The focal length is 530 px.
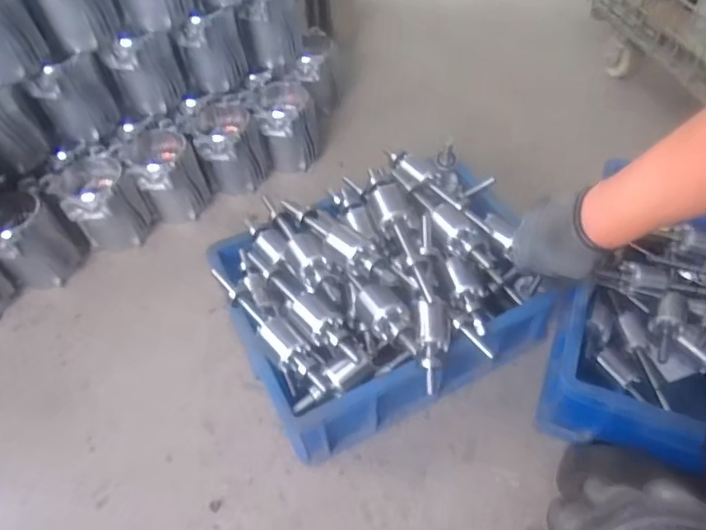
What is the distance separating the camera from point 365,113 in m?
1.108

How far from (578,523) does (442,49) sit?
1361 millimetres

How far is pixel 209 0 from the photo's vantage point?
0.848 metres

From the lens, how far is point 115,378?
0.759 m

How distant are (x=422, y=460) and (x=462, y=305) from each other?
0.687ft

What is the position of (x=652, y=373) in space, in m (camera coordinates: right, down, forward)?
(0.409, 0.148, 0.719)

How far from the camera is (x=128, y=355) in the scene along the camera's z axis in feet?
2.566

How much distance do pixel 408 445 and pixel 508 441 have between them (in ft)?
0.432

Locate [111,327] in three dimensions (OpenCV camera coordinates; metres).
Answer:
(-0.372, 0.097, 0.810)

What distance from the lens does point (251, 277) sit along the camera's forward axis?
0.677 m

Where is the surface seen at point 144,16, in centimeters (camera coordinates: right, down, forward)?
(-31.5, -37.5, 79.3)

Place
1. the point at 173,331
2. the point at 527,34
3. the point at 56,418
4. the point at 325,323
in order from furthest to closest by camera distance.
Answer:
the point at 527,34
the point at 173,331
the point at 56,418
the point at 325,323

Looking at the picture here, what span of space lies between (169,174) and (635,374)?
742 millimetres

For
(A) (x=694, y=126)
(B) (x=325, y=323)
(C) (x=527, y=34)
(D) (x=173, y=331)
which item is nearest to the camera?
(A) (x=694, y=126)

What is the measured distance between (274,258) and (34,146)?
44.1 centimetres

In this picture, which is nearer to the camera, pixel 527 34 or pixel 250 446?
pixel 250 446

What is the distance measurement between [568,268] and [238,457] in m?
0.468

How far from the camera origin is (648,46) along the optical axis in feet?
3.113

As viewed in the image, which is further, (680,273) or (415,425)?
(680,273)

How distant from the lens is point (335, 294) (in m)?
0.617

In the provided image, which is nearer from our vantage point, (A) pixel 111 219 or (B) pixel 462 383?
(B) pixel 462 383

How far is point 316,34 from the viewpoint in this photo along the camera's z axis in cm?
104.8

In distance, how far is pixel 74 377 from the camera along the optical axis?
757 mm
